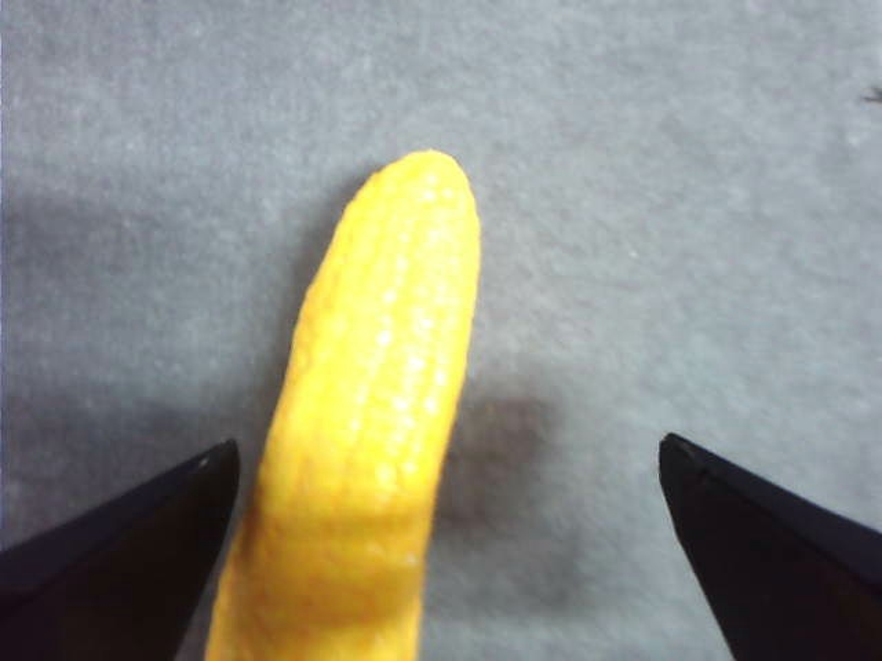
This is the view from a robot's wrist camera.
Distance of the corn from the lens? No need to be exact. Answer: 5 inches
